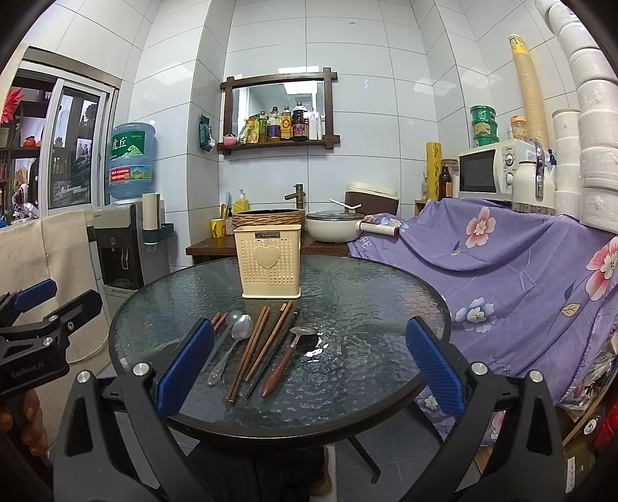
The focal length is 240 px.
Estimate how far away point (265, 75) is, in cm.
128.1
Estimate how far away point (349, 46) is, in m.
1.20
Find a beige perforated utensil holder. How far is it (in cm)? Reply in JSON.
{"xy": [269, 250], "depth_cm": 49.1}
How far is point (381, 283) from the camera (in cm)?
59.5
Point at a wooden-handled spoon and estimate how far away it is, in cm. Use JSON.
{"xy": [275, 375], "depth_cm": 26.0}
